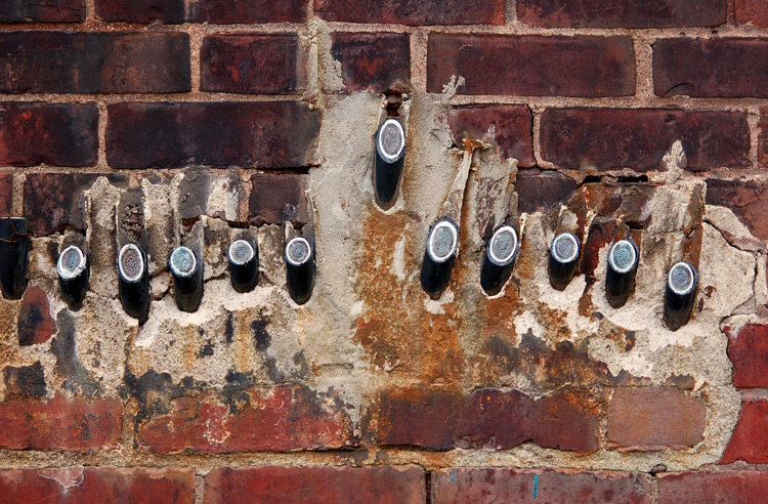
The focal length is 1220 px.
What distance is the dark brown brick at pixel (249, 424) from the camera at? Write numbers in words.
one hundred twelve centimetres
What's the distance between the weathered brick at pixel (482, 419) and the dark brown brick at pixel (249, 424)? Write numbers in words.
twenty-two centimetres
How much distance separates the camera from the weathered brick at pixel (482, 419)? Write numbers in words.
one hundred twelve centimetres
How far is point (488, 414) from me, looking through this camera? Write numbers in words.
one hundred twelve centimetres
Range to point (355, 214)? Write numbers in words.
one hundred thirteen centimetres
Depth of point (120, 273) from the viewer? Write numbers in words.
one hundred nine centimetres
What's the distance from my viewpoint to point (174, 25)? Write numbers in words.
one hundred thirteen centimetres
